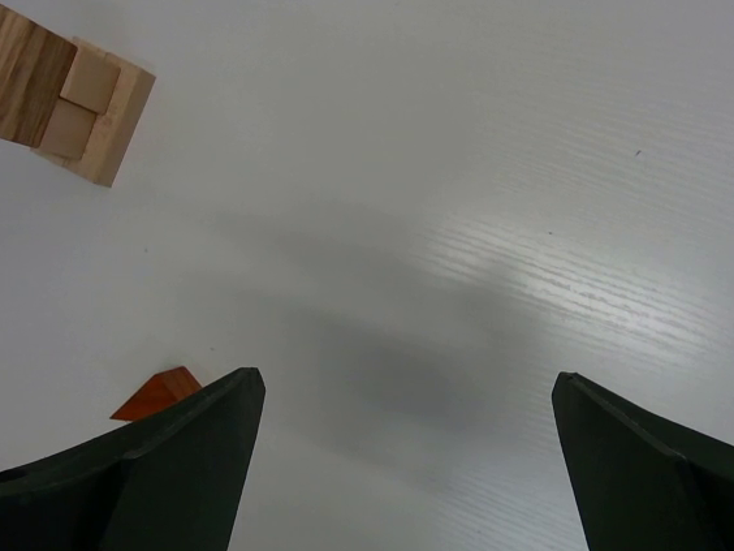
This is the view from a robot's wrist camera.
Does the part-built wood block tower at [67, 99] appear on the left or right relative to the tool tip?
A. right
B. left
B. left
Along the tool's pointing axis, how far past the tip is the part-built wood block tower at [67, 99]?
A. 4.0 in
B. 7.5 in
B. 7.5 in
